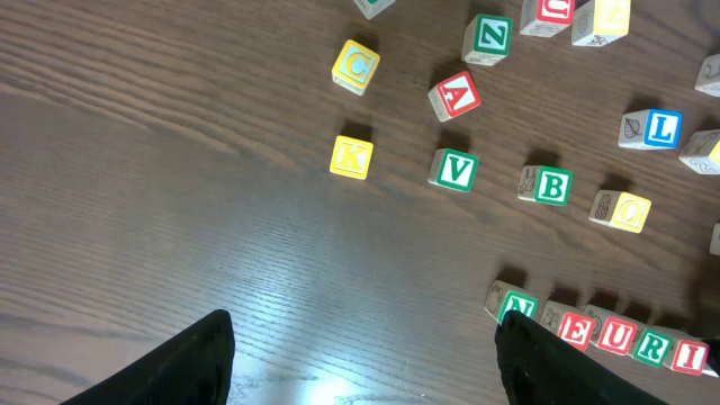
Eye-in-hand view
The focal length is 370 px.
- In this image, would the yellow cube at x=358, y=61 be right or left of the small wooden cube at x=488, y=32?
- Left
- which way does the small wooden cube at x=488, y=32 move in the image to get to the yellow block at x=353, y=150, up or down?
- Down
- Going by the photo, to move the small wooden cube at x=488, y=32 to where the yellow block at x=353, y=150 is, would you go right or left?
- Left
- Is the yellow cube at x=358, y=61 narrow enough to fit between gripper fingers opened all the way to 5.8 centimeters?
- Yes
- Which direction on screen, down or up, brings the small wooden cube at x=488, y=32 to the red-lettered cube at x=453, y=96?
- Down
- Compared with the yellow block at x=353, y=150, is the yellow cube at x=358, y=61 down or up in the picture?
- Up
- Is the width of the yellow block at x=353, y=150 greater than 7 centimeters?
- No
